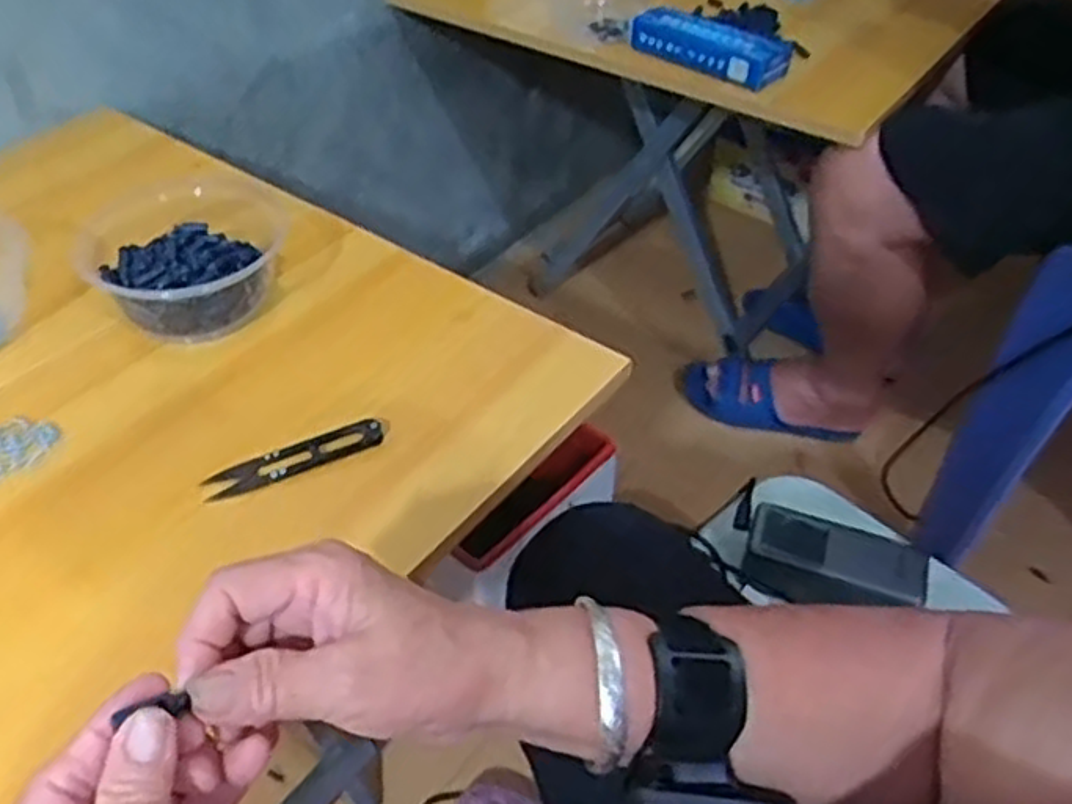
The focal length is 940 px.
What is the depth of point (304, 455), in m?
0.519
